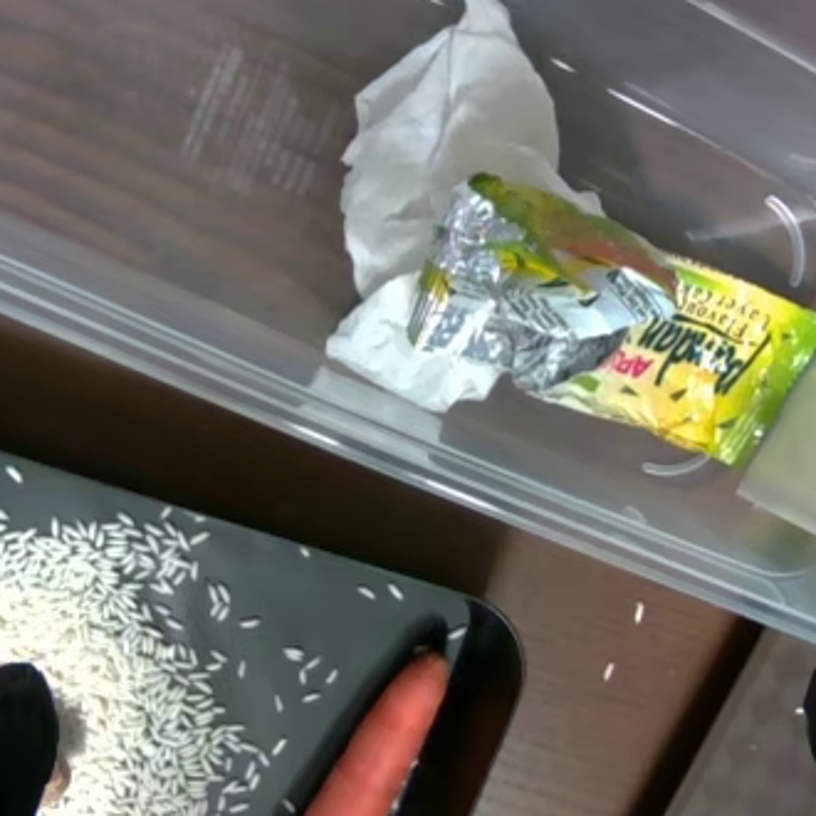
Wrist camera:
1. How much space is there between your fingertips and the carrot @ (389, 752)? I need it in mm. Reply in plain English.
About 183 millimetres straight-line.
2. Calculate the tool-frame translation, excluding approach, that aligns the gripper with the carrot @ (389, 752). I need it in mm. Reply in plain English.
It's 14 millimetres to the left and 141 millimetres down in the gripper's frame.
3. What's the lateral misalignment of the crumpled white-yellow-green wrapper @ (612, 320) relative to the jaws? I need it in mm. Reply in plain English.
From here, 41 millimetres to the right.
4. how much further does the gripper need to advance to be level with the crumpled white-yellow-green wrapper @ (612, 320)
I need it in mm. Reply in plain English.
About 102 millimetres.
